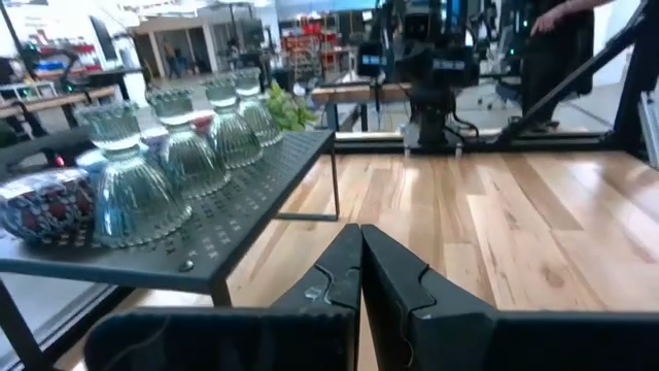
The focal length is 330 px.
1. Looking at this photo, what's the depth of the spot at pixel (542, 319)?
I'd estimate 0.035m.
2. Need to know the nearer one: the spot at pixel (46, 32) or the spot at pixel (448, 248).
The spot at pixel (448, 248), I think.
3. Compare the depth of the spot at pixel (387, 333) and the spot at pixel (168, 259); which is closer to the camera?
That's the spot at pixel (387, 333).
